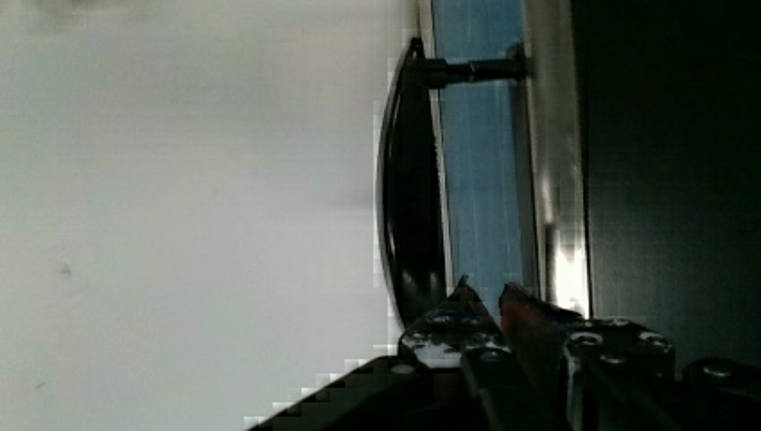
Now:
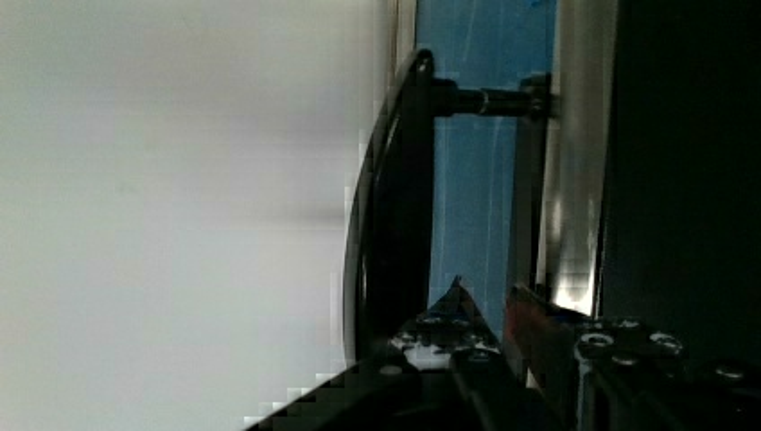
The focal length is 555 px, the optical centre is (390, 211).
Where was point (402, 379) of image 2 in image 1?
on the gripper
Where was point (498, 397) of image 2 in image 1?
on the gripper
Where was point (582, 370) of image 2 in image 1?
on the gripper
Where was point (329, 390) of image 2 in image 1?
on the gripper
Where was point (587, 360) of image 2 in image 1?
on the gripper
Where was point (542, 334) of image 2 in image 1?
on the gripper
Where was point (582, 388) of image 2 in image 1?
on the gripper
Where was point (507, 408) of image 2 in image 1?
on the gripper
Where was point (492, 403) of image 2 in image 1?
on the gripper
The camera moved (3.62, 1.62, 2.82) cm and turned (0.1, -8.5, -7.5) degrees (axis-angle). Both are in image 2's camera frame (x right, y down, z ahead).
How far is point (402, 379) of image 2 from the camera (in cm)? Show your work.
Same point in image 1: it moves with the camera, so can't triangulate
Depth by eye ≈ 10.5 cm
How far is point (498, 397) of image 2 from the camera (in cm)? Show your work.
Same point in image 1: it moves with the camera, so can't triangulate
Depth by eye ≈ 8.7 cm
